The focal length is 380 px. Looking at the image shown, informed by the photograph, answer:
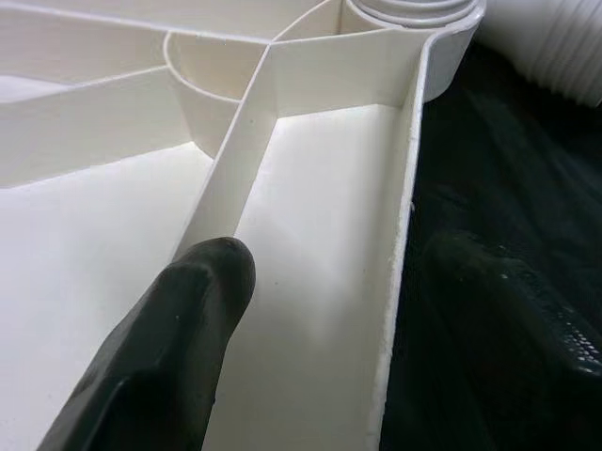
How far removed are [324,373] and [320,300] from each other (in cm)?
2.4

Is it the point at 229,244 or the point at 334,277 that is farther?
the point at 334,277

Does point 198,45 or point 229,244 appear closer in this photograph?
point 229,244

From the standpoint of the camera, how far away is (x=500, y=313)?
6.7cm

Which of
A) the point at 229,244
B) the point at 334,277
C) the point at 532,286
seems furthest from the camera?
the point at 334,277

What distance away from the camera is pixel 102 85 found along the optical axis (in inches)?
5.89

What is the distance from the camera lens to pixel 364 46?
0.163 metres

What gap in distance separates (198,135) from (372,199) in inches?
3.23

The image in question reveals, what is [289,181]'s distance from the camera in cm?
16.2

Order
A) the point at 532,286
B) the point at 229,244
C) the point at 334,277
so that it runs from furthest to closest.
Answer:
the point at 334,277
the point at 229,244
the point at 532,286

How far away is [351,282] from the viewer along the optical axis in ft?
0.421

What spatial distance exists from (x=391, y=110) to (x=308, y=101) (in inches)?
1.51

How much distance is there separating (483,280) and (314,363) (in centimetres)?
6.2

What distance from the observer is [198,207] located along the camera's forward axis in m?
0.116

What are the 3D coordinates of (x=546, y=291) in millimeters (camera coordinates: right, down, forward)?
(43, 12, 67)

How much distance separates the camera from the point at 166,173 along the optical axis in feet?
0.562

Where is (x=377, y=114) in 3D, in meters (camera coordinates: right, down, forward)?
(0.035, -0.051, 0.176)

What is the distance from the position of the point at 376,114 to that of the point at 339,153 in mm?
28

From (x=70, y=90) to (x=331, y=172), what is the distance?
106mm

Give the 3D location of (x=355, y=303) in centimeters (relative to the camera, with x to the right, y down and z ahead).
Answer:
(1.7, 2.4, 12.0)

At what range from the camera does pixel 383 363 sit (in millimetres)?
82

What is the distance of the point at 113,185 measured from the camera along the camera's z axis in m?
0.169
